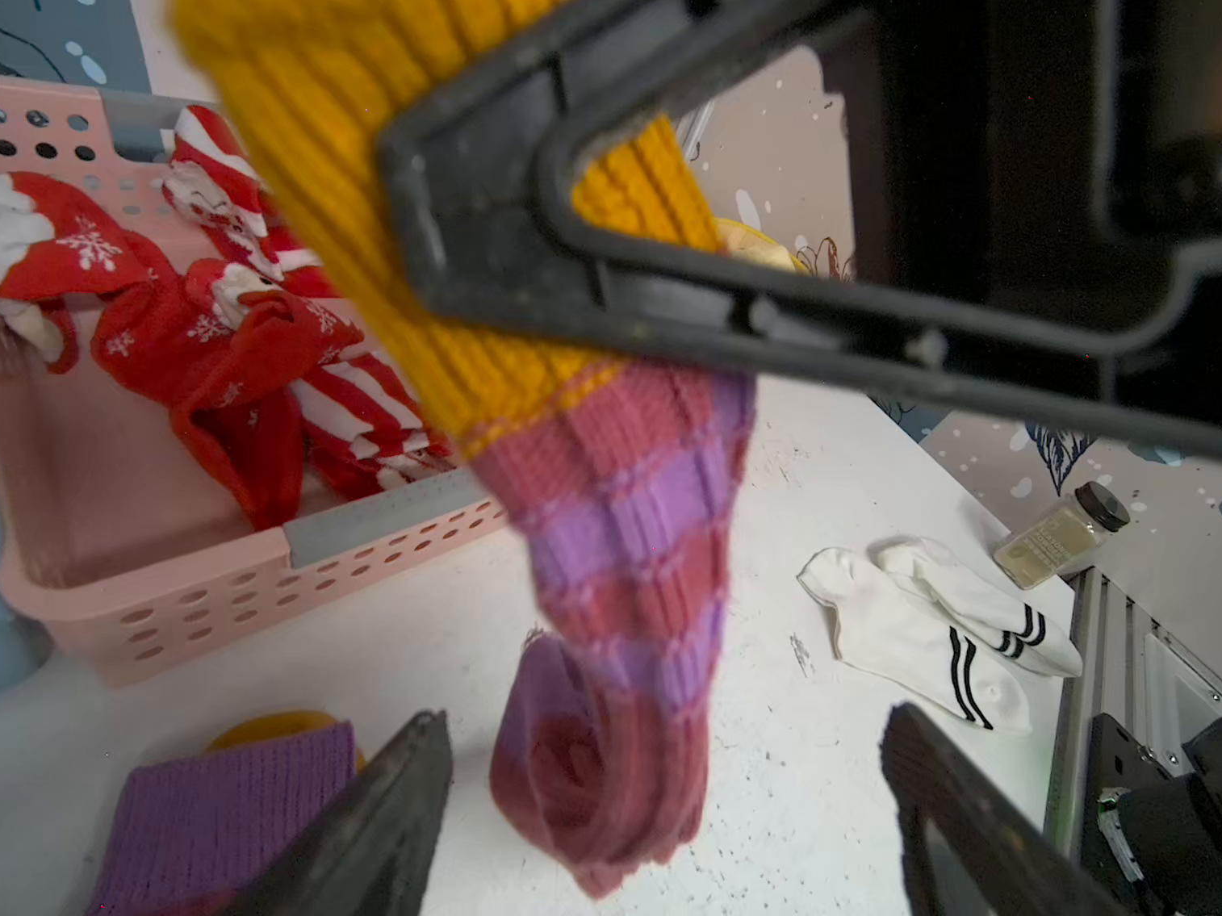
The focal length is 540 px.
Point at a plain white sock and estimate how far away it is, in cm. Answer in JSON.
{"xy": [897, 638], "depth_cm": 41.0}
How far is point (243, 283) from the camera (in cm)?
30.5
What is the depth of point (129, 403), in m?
0.276
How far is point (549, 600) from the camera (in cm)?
5.9
